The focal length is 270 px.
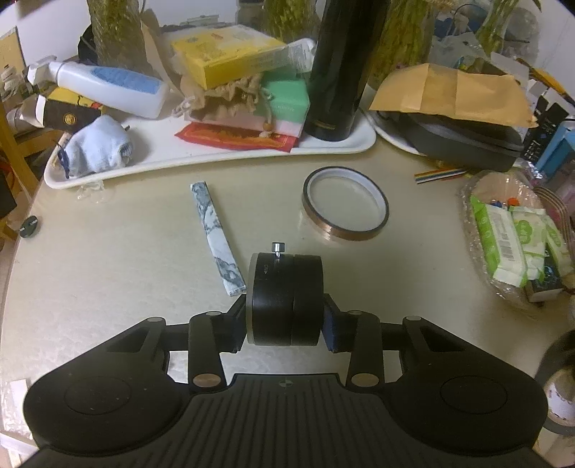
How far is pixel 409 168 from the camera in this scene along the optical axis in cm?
30.6

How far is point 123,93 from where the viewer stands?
25.0 cm

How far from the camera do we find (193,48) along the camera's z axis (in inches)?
8.66

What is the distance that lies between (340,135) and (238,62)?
5.92 inches

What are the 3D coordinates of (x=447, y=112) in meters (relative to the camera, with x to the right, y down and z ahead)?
(0.175, -0.138, 0.226)

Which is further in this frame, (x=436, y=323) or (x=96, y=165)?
(x=96, y=165)

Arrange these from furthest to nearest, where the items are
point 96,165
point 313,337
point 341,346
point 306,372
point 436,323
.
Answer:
point 96,165, point 436,323, point 306,372, point 313,337, point 341,346

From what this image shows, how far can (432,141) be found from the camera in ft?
0.872

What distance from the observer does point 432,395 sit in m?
0.049

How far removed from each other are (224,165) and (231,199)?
49 mm

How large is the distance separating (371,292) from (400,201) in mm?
119

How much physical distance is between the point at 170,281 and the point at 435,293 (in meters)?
0.232

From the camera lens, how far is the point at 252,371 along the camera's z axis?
6.69 inches

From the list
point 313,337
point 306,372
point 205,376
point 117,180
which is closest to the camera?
point 205,376

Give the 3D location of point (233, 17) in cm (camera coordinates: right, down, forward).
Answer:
(-14.7, -62.6, 54.8)

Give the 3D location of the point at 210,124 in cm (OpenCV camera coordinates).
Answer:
(-9.0, -13.8, 29.1)

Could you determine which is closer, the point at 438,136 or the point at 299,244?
the point at 299,244

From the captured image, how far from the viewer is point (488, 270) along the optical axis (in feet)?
0.690

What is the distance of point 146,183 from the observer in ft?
0.808

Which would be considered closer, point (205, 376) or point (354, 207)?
point (205, 376)

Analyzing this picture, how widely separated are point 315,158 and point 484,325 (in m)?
0.256

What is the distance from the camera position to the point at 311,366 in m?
0.176

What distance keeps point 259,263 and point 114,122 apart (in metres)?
0.248
